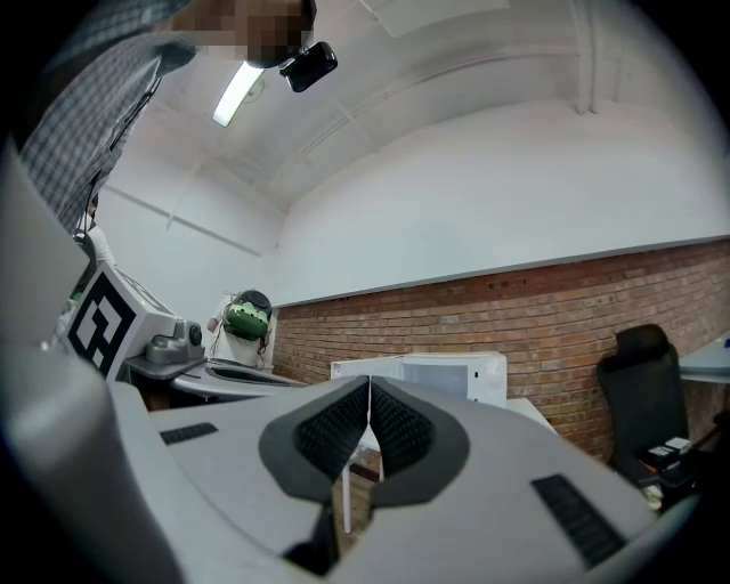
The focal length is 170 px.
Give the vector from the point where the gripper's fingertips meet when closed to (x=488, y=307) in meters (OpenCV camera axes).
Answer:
(0.704, 0.048, 0.764)

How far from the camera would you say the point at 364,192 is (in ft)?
5.15

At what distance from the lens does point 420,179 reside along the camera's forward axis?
120.6 cm

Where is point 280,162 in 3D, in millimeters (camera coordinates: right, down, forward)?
(-1208, -1768, 1928)

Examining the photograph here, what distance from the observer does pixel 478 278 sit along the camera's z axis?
37.13 inches

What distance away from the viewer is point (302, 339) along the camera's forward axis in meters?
1.79

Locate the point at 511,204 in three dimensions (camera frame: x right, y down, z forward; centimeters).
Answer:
(84.7, -50.0, 77.8)

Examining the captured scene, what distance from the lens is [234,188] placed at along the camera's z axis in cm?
199.5

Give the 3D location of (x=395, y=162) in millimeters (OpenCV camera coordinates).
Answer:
(269, -1224, 1432)

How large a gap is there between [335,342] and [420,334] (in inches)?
30.25

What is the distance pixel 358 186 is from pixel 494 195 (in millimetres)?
1288

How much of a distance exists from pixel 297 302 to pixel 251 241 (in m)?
1.29

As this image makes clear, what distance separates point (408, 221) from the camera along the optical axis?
46.15 inches

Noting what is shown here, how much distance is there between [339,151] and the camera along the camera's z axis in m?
1.80

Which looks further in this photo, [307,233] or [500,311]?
[307,233]

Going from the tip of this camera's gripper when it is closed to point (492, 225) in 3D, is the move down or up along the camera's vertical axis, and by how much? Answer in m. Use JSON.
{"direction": "up", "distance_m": 0.423}

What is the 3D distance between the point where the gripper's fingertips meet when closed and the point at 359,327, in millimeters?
1299

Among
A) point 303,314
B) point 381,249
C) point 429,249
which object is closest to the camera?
point 429,249

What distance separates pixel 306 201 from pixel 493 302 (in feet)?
8.53

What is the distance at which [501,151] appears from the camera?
852 millimetres

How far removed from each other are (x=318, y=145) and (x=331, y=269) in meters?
1.64

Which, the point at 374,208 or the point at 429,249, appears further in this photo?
the point at 374,208

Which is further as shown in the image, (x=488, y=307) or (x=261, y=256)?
(x=261, y=256)

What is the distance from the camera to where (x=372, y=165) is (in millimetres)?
1623

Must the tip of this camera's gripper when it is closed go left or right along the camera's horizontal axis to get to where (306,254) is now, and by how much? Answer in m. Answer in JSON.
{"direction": "left", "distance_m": 0.680}

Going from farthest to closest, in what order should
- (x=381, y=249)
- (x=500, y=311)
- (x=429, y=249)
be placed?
(x=381, y=249), (x=429, y=249), (x=500, y=311)

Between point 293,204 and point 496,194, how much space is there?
282.9 cm
